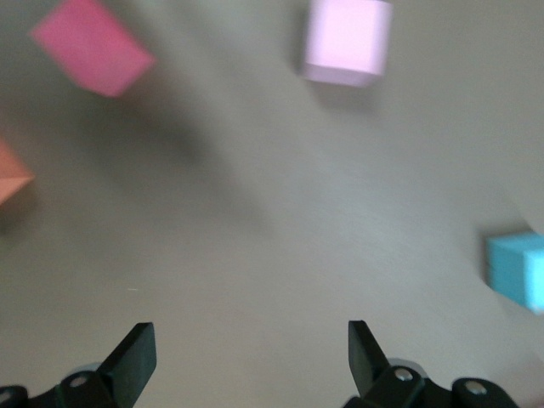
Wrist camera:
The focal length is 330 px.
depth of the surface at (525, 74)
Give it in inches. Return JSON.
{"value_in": 14.2}
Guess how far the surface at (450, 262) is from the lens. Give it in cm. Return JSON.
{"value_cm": 38.8}
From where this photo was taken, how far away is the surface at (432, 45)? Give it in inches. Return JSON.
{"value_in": 14.0}
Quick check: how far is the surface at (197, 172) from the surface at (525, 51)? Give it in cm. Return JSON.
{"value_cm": 38.5}
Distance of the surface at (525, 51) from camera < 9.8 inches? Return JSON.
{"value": false}
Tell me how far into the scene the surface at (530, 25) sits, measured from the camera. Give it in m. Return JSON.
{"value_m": 0.355}
